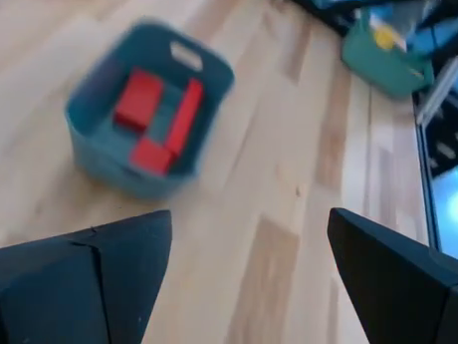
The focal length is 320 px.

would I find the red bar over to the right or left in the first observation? Left
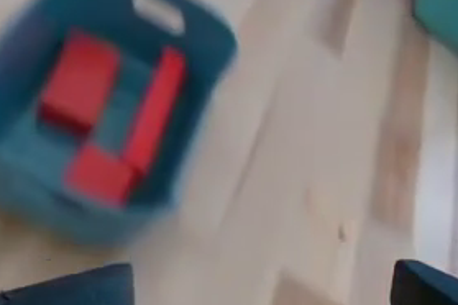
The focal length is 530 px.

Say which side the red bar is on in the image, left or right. Left
